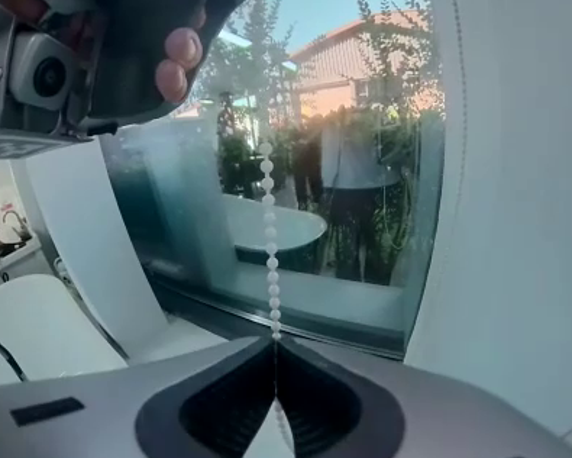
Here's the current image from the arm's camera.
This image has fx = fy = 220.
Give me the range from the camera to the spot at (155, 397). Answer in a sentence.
From where the picture was taken, the spot at (155, 397) is about 49 millimetres away.

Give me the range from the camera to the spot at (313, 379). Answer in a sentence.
From where the picture was taken, the spot at (313, 379) is about 74 millimetres away.

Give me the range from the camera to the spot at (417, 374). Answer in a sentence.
From where the picture was taken, the spot at (417, 374) is about 62 millimetres away.

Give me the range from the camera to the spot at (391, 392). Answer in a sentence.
From where the picture was taken, the spot at (391, 392) is about 55 millimetres away.

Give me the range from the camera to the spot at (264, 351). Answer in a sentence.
From where the picture was taken, the spot at (264, 351) is about 88 millimetres away.

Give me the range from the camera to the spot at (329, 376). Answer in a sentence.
From where the picture was taken, the spot at (329, 376) is about 68 millimetres away.

